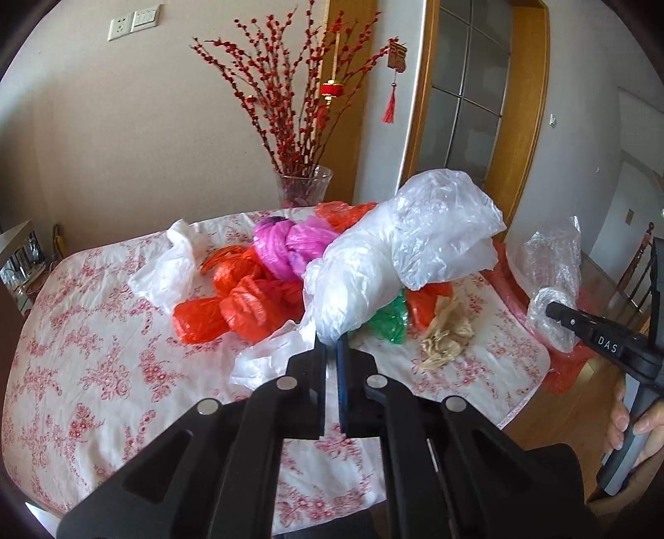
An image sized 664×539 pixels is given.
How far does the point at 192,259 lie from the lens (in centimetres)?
23.3

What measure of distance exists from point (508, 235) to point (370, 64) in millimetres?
1655

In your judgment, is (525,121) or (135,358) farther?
(525,121)

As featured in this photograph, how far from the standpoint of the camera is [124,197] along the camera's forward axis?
0.603m

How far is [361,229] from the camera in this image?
143 millimetres

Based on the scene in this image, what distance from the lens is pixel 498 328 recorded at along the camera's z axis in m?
0.264

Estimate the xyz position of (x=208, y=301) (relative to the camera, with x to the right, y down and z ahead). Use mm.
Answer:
(-105, 26, 201)

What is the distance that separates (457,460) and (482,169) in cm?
184.7

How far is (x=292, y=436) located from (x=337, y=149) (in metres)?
0.830

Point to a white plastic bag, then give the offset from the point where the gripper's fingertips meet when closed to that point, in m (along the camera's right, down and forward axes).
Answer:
[394, 252], offset (0.034, -0.044, -0.001)

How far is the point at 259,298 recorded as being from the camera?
19.6cm

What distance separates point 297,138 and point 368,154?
0.425 meters

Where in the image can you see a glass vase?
[303,186]

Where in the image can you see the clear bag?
(553, 265)

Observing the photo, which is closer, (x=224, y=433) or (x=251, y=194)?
(x=224, y=433)

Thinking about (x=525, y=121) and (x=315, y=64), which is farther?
(x=525, y=121)

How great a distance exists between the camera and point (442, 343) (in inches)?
8.90

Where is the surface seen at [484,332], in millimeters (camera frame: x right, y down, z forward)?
(183, 73, 256)

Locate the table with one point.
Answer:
[83,365]

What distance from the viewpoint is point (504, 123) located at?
117.0cm

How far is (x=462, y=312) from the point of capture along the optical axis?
0.250 m

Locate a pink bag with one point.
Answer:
(286, 244)
